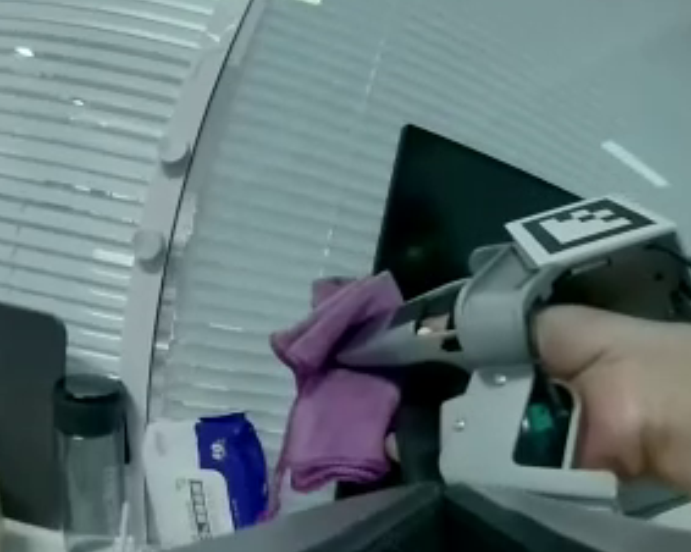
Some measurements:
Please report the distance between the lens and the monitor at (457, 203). 10.7 in from the camera.
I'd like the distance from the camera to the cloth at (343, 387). About 8.1 in.
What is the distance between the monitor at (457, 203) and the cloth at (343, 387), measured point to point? I'd say 6.4 in.
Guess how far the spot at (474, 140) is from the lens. Roughly 18.3 in from the viewpoint.
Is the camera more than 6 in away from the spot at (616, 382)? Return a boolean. false
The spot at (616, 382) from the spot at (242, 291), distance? That's roughly 14.6 in.
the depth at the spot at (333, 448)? Roughly 7.2 in from the viewpoint.
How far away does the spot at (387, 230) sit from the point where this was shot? I'd say 10.3 in.
